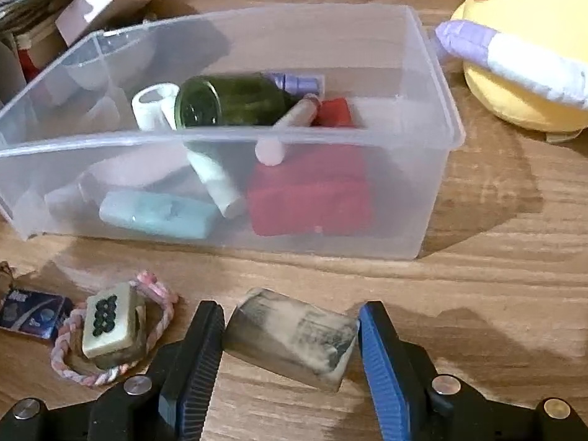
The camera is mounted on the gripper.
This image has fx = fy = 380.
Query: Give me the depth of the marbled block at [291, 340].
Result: I'd say 113 millimeters.
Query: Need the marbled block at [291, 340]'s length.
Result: Approximately 39 millimeters.
